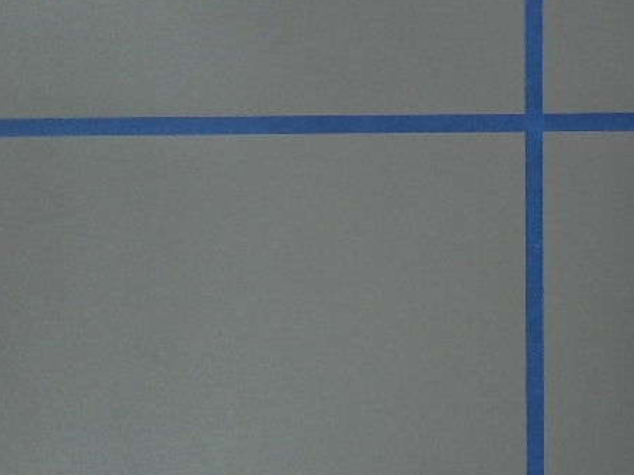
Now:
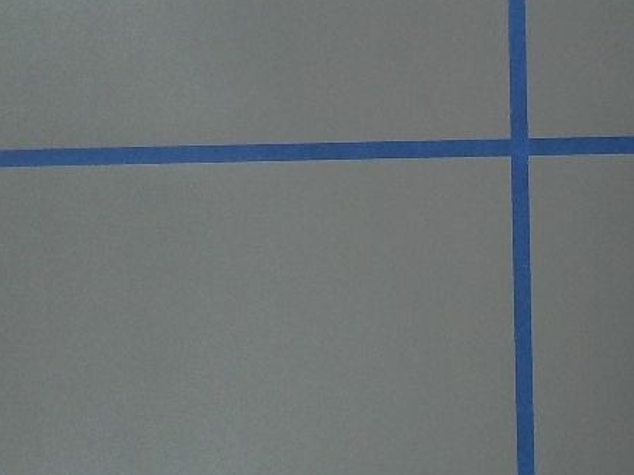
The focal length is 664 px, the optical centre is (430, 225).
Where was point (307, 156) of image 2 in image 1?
[313, 129]
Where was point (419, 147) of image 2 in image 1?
[429, 122]
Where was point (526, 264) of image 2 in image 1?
[538, 244]
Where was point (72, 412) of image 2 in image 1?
[67, 392]
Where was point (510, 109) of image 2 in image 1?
[524, 83]
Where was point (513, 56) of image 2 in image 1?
[528, 27]
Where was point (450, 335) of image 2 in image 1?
[459, 317]
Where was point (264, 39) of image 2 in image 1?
[269, 6]
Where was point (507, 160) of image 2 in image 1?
[521, 136]
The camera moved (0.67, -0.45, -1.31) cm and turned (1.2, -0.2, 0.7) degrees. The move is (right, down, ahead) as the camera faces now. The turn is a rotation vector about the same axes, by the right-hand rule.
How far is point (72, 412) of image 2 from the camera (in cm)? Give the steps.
Match in image 1: (67, 392)
Lens distortion: small
With the camera's turn undone = (67, 392) rotated by (-1.2, 0.2, -0.7) degrees = (70, 411)
Shift in x = 70 − 72 = -2 px, too small to triangulate
Depth ≈ 38.5 cm
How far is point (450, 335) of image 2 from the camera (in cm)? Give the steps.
Match in image 1: (459, 317)
Lens distortion: small
With the camera's turn undone = (459, 317) rotated by (-1.2, 0.2, -0.7) degrees = (463, 331)
Shift in x = 463 − 450 = 13 px
Pixels from centre = 463 − 430 = 33 px
Depth = (focal length × move right − pixels from centre × move ahead) / shift = (664 × 0.67 − 33 × (-1.31)) / 13 = (444.88 − (-43.23)) / 13 = 488.11 / 13 = 37.5 cm
